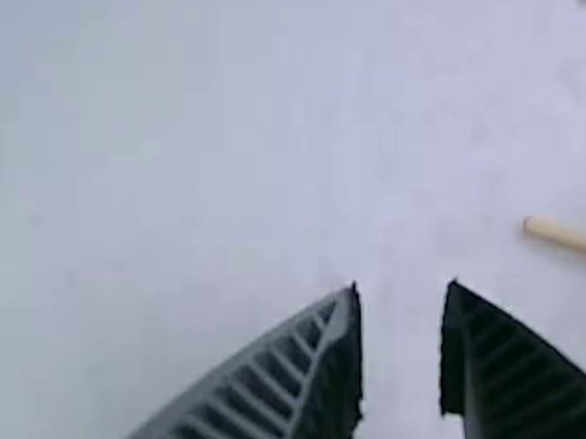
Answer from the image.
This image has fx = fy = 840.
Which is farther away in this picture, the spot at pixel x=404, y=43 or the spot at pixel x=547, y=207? The spot at pixel x=404, y=43.
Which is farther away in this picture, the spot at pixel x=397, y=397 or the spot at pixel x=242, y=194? The spot at pixel x=242, y=194.
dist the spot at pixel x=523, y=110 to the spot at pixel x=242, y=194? 8.9 cm.
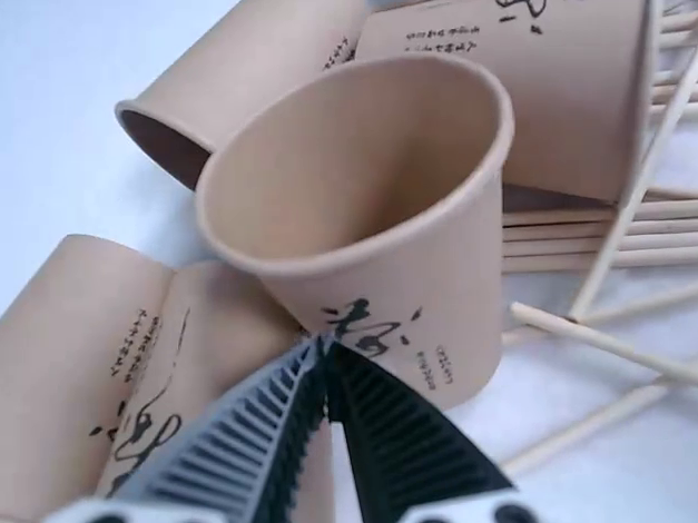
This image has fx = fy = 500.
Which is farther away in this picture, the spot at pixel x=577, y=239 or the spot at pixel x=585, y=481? The spot at pixel x=577, y=239.
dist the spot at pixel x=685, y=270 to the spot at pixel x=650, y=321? 2.3 cm.
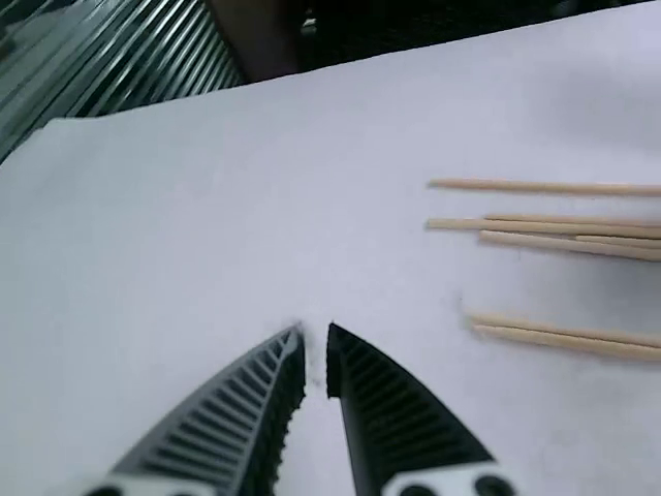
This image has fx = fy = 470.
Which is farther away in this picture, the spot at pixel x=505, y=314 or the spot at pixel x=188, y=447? The spot at pixel x=505, y=314.
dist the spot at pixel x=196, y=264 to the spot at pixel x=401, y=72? 24.6 cm.
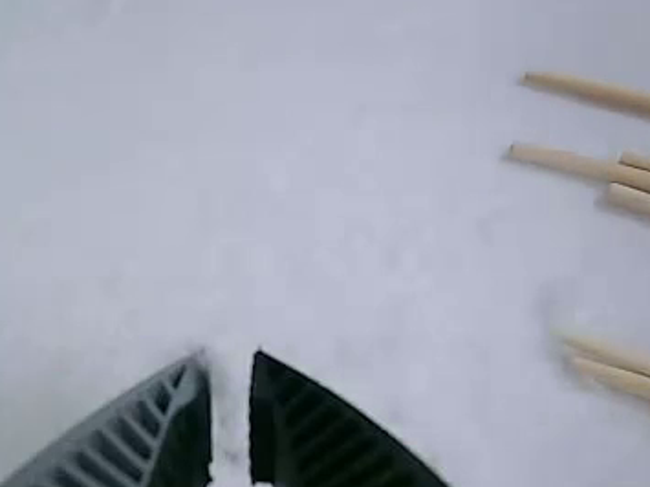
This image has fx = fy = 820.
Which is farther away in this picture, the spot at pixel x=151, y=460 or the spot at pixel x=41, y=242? The spot at pixel x=41, y=242.
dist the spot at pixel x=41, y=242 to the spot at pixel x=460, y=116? 15.3 cm.
